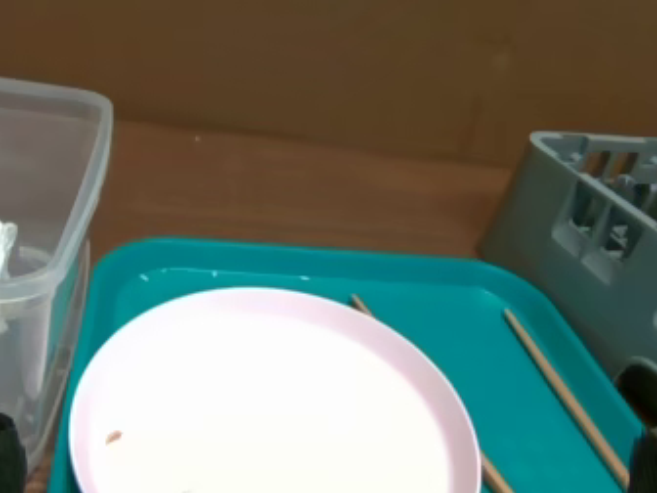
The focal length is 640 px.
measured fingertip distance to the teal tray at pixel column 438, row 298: 354 millimetres
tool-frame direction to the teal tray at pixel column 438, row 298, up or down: down
